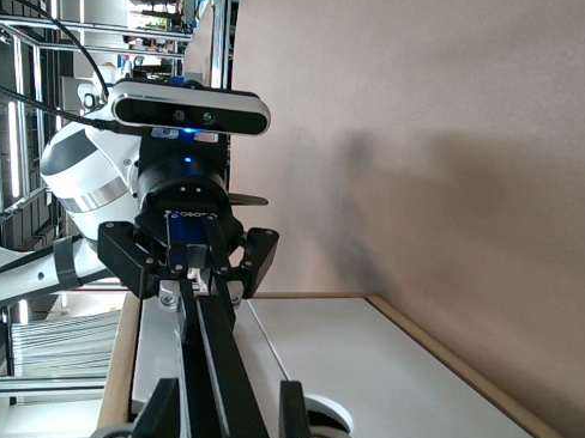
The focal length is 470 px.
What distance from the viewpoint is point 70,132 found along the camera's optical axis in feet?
1.411

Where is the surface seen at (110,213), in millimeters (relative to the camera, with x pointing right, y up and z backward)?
(-184, 5, -459)

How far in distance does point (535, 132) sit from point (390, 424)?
0.165m

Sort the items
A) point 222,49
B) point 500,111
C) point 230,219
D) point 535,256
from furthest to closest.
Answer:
1. point 222,49
2. point 230,219
3. point 500,111
4. point 535,256

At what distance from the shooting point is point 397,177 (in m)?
0.380

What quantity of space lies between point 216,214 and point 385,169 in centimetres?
15.2

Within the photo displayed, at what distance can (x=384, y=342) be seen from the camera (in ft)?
1.035

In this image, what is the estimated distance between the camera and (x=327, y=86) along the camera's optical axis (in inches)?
21.15

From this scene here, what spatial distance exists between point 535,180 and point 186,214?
0.717ft

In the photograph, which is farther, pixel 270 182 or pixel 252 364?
pixel 270 182

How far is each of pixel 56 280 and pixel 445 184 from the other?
41.1 cm

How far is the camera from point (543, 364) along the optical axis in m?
0.235

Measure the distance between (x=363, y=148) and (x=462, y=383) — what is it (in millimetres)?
236

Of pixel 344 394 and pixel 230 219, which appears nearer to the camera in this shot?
pixel 344 394

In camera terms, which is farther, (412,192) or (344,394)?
(412,192)

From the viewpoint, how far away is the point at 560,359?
0.226m

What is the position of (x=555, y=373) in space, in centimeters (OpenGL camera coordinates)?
(12.7, -7.5, -22.8)

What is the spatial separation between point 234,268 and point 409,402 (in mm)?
134

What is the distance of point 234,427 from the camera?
0.444 feet

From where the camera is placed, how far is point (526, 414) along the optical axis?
241mm

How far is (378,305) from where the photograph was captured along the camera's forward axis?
1.275 feet

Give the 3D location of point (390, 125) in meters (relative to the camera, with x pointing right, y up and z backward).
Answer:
(0.080, 0.078, -0.394)

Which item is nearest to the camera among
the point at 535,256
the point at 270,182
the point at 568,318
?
the point at 568,318
